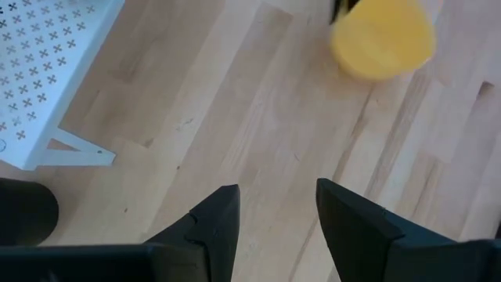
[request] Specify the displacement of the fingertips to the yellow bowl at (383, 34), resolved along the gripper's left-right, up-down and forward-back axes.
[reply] right: 14.6cm, up: 7.6cm, forward: 23.2cm
